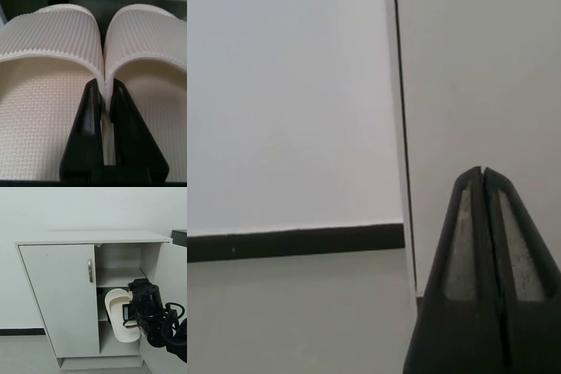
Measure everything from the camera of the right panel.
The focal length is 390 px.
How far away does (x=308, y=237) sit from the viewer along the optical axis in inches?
33.93

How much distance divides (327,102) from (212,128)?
207mm

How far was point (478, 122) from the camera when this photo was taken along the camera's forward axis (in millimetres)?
428

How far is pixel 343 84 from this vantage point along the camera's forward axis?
68.9 centimetres

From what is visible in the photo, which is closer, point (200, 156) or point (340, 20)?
point (340, 20)

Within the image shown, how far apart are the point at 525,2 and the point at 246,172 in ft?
1.952

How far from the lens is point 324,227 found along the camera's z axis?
33.67 inches

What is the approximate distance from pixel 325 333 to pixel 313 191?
271mm

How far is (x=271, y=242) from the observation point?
0.871 metres

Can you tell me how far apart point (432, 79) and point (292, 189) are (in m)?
0.473

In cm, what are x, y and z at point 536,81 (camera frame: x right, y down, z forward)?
(17.4, -11.5, 39.9)

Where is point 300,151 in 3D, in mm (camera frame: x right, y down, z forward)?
(-129, -64, 763)

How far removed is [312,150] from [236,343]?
37.2 centimetres

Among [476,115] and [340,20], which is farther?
[340,20]

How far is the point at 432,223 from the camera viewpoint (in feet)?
1.667

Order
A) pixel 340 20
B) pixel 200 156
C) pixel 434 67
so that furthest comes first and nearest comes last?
pixel 200 156, pixel 340 20, pixel 434 67

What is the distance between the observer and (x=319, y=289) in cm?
81.8

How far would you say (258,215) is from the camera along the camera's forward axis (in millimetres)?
848

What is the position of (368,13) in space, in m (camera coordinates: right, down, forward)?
(-0.005, -0.266, 0.624)

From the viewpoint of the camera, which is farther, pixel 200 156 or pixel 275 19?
pixel 200 156

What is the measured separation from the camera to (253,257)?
2.930 feet

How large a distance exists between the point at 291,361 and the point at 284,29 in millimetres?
548

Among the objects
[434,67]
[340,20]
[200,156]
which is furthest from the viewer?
[200,156]
